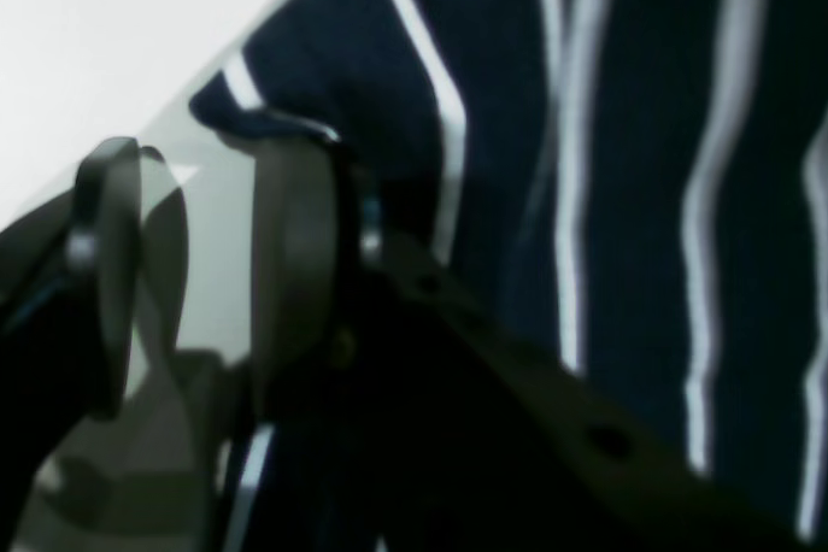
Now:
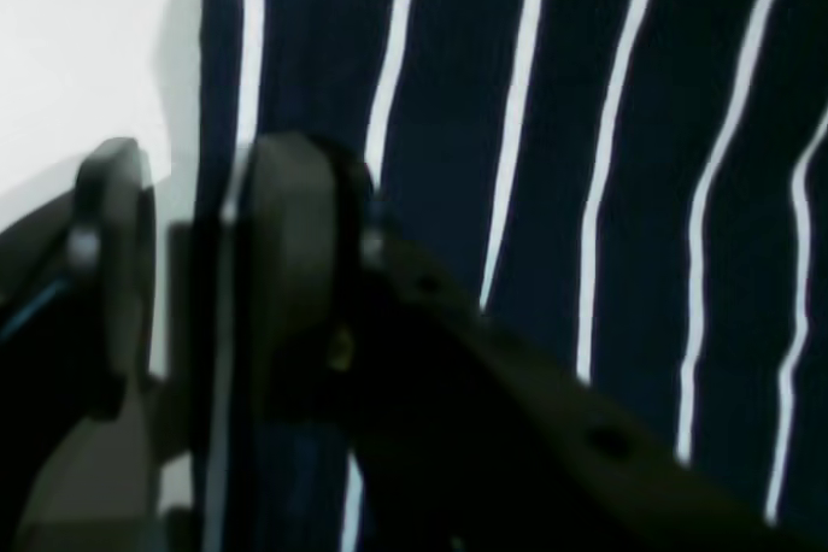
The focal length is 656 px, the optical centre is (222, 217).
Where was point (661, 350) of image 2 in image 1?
[679, 367]
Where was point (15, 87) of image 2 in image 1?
out of view
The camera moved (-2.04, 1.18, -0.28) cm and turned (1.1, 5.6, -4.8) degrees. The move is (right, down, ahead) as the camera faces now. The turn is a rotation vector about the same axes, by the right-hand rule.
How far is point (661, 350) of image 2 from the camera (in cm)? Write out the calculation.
Match in image 1: (679, 367)
Lens distortion: small
With the camera's turn undone = (679, 367) rotated by (-1.1, -5.6, 4.8) degrees = (578, 404)
Shift in x = 578 - 661 = -83 px
Pixels from centre = 578 - 222 = 356 px
Depth = (focal length · move right - pixels from centre · move ahead) / shift = (656 · (-2.04) - 356 · (-0.28)) / (-83) = (-1338.24 - (-99.68)) / (-83) = -1238.56 / (-83) = 14.9 cm
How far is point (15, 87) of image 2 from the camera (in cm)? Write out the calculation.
Match in image 1: out of view, so can't triangulate
Depth by eye ≈ 12.6 cm
